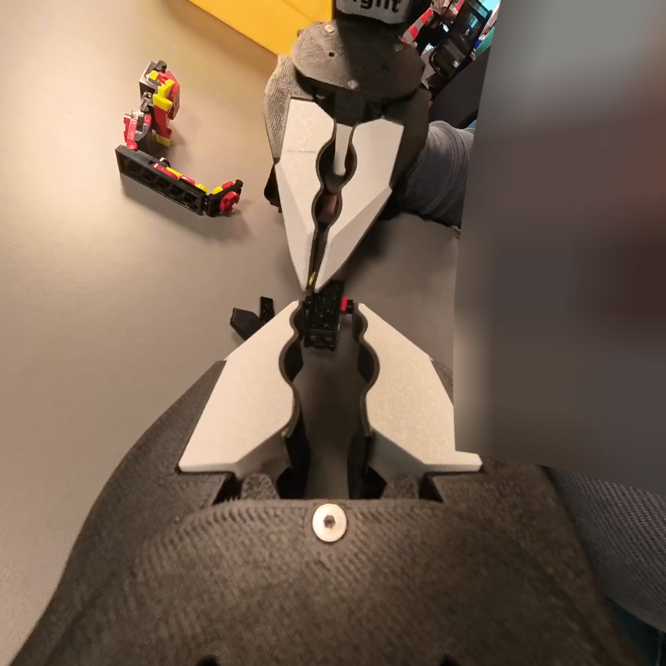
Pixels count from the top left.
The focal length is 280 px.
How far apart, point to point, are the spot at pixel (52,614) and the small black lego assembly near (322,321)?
I get 11.2 cm.
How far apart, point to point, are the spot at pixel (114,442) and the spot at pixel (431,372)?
I get 12.3 cm.
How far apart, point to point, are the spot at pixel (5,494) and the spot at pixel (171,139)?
I get 22.3 cm.
